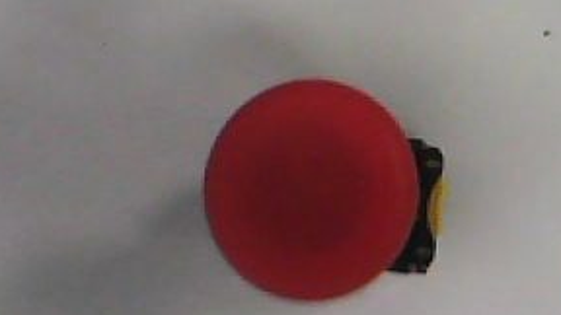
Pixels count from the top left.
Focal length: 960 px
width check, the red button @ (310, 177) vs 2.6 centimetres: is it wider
Yes.
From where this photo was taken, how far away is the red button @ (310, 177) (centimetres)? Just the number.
17.5
